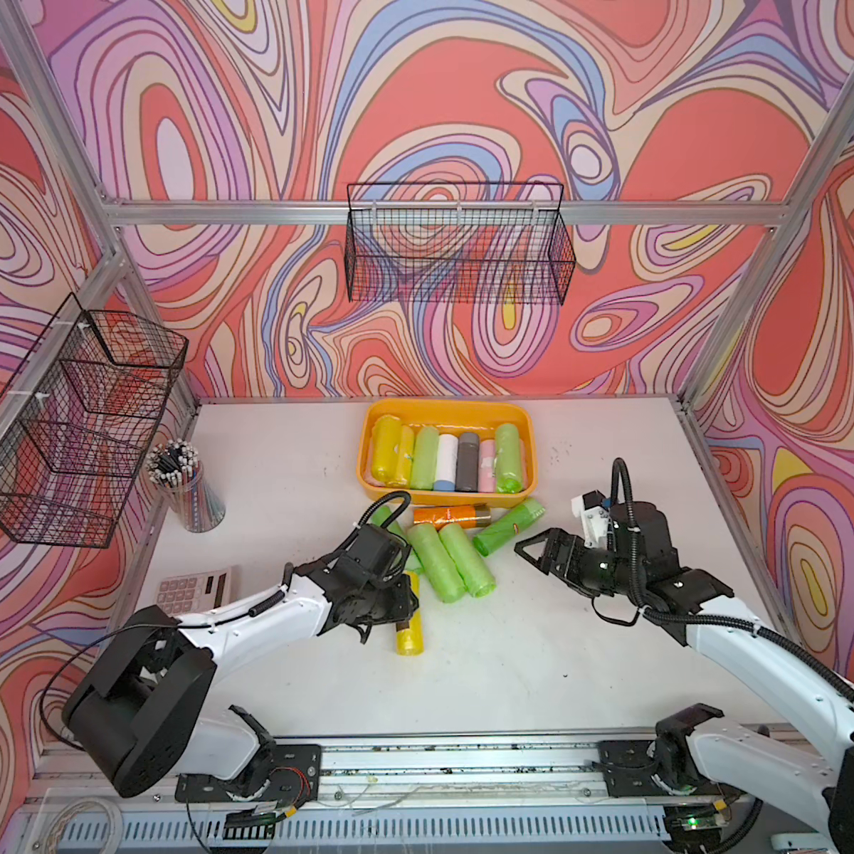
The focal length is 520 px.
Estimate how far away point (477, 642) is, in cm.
86.7
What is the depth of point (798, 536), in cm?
92.2
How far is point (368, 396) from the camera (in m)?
1.249
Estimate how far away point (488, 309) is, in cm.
109.1
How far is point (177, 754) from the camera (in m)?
0.450
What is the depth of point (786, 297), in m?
0.965
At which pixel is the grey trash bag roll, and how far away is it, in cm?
(468, 446), 108.9 cm
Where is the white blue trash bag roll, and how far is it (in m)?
(446, 477), 1.029 m
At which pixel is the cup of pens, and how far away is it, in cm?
(176, 472), 87.1 cm
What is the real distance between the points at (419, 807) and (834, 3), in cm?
124.5
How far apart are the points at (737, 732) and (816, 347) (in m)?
0.631
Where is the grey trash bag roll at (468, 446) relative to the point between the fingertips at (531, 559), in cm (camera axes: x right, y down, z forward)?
-7.4, -18.0, 26.1
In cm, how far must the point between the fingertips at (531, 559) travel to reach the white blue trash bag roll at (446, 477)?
26.4
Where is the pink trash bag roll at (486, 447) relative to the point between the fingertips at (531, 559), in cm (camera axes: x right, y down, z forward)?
-3.9, -17.7, 24.4
